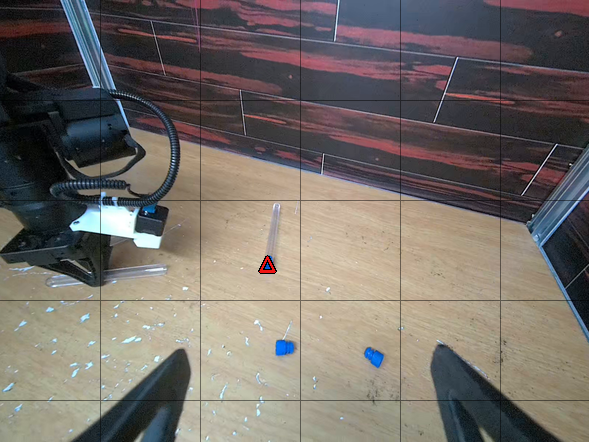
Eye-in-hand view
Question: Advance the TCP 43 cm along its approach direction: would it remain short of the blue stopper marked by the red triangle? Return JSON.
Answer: {"result": false}

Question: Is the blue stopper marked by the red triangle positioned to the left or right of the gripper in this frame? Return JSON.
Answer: {"result": "left"}

